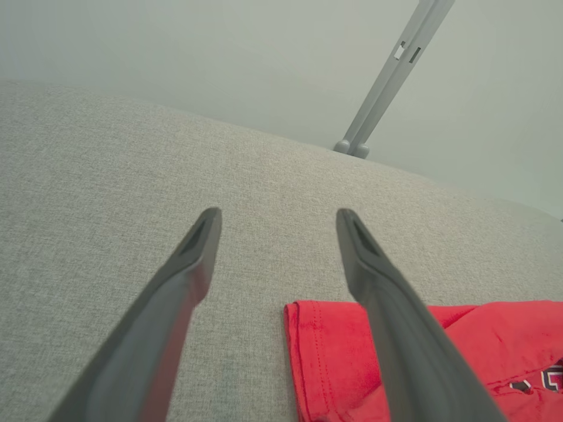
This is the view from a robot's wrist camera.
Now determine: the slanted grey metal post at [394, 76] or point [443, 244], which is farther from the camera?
The slanted grey metal post at [394, 76].

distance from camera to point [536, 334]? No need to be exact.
10 inches.

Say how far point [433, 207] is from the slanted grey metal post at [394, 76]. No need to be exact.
16 inches.

